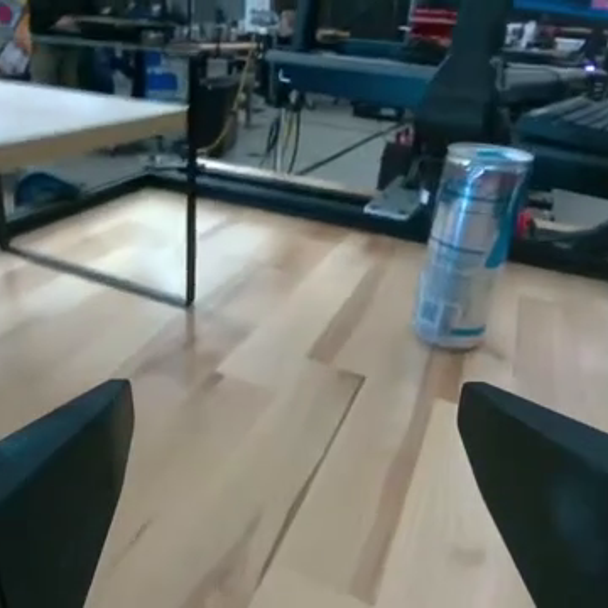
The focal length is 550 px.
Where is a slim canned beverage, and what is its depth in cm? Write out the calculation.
Position in the image: (477, 196)
Endpoints: (438, 345), (492, 145)
Apparent size = sqrt((492 - 438)^2 + (345 - 145)^2) = 207 px
Real size: about 13.8 cm
Depth = focal length * real size / apparent size = 550 * 13.8 / 207 = 36.7 cm
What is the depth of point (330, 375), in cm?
35.4
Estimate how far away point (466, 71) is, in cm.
50.3
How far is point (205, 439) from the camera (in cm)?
29.3
